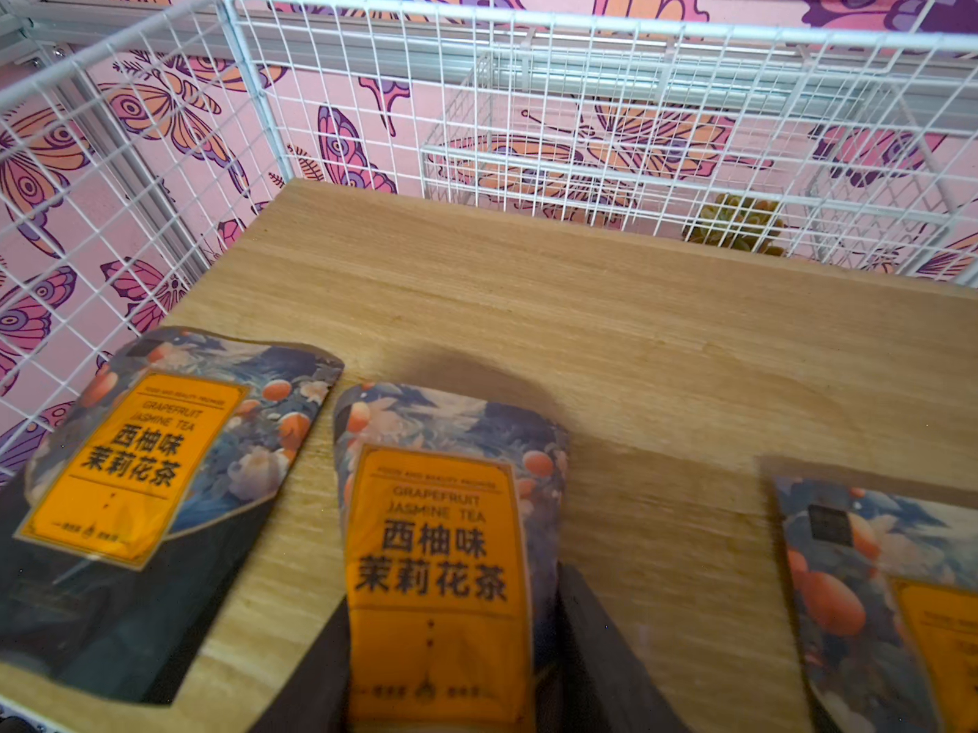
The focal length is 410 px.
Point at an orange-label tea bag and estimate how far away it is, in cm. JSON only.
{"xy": [438, 601], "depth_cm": 7.1}
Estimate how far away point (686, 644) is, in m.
0.093
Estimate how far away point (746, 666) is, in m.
0.091
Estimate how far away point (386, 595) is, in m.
0.070
